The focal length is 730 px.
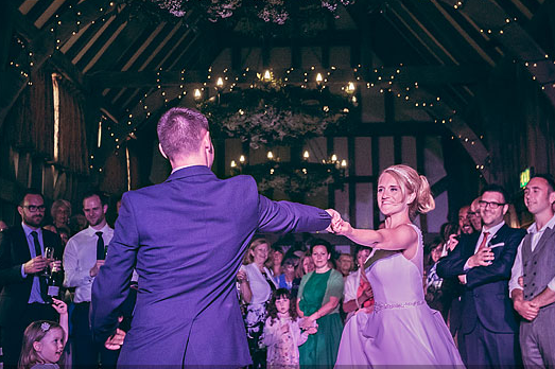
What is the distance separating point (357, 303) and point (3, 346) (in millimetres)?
3031

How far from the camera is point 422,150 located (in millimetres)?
16751

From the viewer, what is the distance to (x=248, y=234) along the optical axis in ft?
7.61

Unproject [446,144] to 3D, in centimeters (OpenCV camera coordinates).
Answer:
(386, -91, 1674)

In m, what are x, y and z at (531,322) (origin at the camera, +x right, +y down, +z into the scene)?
(1.56, 0.85, 4.50)

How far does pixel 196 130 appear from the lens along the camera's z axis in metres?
2.34

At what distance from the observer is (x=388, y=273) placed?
3.34 metres

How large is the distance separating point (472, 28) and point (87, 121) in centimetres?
683

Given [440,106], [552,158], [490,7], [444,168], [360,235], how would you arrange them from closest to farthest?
[360,235]
[490,7]
[552,158]
[440,106]
[444,168]

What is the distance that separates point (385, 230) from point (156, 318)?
4.57 ft

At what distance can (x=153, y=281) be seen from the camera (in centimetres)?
221

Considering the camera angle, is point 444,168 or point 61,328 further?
point 444,168

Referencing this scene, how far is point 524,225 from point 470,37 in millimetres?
3186

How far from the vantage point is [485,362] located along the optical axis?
4.70 meters

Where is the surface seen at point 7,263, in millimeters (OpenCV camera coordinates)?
(-1847, 542, 5014)

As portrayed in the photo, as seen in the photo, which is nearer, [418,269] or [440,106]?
[418,269]

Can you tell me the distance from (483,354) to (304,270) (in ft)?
12.5

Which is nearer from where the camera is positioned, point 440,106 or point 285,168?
point 285,168

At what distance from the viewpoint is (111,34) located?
488 inches

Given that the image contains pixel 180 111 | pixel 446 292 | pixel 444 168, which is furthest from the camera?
pixel 444 168

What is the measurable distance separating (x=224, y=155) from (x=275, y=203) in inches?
588

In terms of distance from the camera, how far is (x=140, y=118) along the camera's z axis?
14.1 metres

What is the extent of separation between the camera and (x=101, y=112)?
13.9 meters
